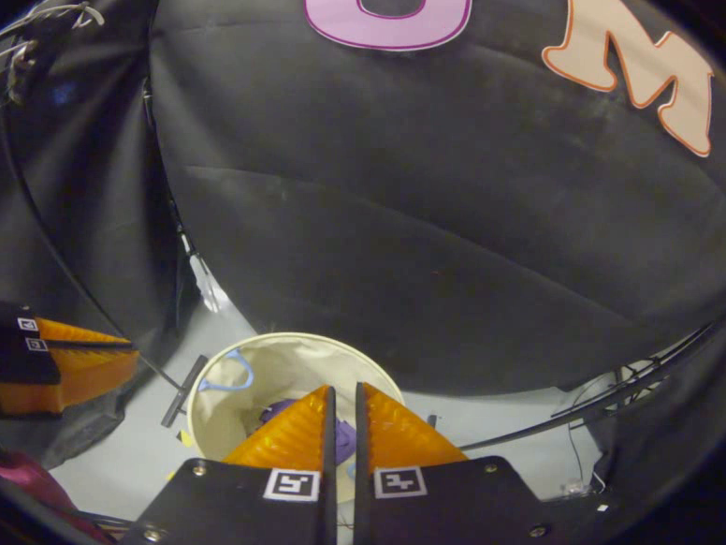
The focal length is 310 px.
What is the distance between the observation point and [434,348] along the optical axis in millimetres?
674

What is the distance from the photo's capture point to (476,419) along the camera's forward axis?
0.75 m

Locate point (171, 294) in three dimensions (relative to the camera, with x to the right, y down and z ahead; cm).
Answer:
(-63.8, 8.7, 85.3)

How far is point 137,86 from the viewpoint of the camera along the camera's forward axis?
0.39 m

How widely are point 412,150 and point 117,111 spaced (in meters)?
0.62

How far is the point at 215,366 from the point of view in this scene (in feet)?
1.50

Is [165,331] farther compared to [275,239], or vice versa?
[165,331]

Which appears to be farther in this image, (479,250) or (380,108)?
(479,250)

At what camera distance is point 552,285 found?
45.3cm

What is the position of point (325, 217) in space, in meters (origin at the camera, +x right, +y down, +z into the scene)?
(-0.069, -0.115, 0.539)

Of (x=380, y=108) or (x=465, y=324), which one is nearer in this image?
(x=380, y=108)

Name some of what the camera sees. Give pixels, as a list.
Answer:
- purple garment [277, 410]
- hamper [285, 340]

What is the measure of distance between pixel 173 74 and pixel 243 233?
0.46 metres

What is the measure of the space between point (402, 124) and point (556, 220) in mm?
283

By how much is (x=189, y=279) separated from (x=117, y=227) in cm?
45.2

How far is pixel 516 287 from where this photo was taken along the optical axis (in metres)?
0.49

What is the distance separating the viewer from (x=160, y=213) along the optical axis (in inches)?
26.56

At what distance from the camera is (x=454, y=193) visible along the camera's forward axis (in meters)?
0.43
